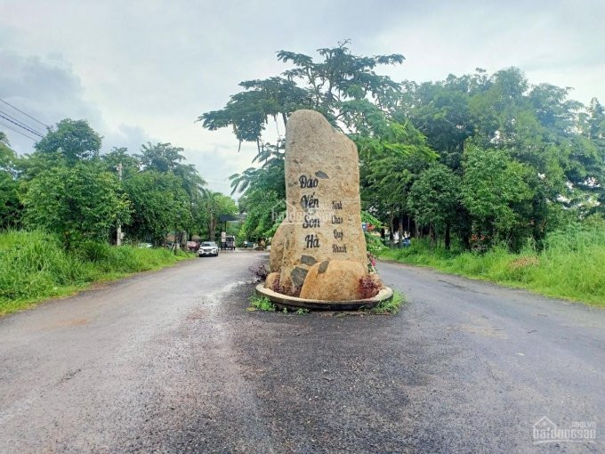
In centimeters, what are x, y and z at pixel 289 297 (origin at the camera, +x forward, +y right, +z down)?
(696, -24, 131)

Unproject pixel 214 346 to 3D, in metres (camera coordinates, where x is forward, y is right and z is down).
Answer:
(4.68, -1.09, 1.49)

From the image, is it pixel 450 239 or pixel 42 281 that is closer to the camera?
pixel 42 281

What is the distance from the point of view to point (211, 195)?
160 feet

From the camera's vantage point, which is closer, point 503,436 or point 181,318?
point 503,436

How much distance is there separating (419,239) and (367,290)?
22805 mm

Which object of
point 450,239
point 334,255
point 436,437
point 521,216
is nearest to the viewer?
point 436,437

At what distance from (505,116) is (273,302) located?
52.2 feet

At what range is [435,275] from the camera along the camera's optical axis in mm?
14695

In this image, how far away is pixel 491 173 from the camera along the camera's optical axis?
15.1m

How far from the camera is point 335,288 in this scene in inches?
271

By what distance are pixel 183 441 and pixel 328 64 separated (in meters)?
11.2

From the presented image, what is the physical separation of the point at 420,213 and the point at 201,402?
17286mm

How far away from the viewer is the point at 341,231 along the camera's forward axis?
7.77 meters

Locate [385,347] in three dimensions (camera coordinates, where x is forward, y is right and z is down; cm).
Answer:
(463, 102, 148)

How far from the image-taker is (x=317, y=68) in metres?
11.7

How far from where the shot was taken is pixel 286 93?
11148 mm

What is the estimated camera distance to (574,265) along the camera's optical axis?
9.97 m

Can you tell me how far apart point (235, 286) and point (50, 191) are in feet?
21.3

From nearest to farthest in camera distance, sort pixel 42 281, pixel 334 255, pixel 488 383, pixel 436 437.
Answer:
pixel 436 437 < pixel 488 383 < pixel 334 255 < pixel 42 281

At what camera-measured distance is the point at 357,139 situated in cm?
1031

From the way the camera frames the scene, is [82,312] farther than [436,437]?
Yes

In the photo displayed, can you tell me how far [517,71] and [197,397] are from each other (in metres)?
20.2
